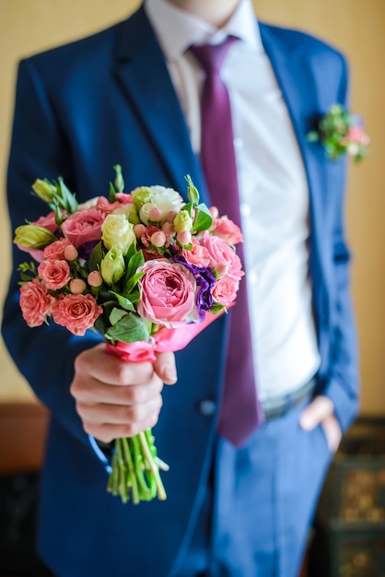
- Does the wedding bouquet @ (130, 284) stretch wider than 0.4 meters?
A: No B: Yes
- A
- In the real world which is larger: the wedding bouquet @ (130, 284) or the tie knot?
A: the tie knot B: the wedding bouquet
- B
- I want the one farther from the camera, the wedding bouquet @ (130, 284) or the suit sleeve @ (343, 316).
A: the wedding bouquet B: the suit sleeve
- B
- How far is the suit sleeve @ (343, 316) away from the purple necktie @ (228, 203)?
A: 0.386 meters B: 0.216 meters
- A
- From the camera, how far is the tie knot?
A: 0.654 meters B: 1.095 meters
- B
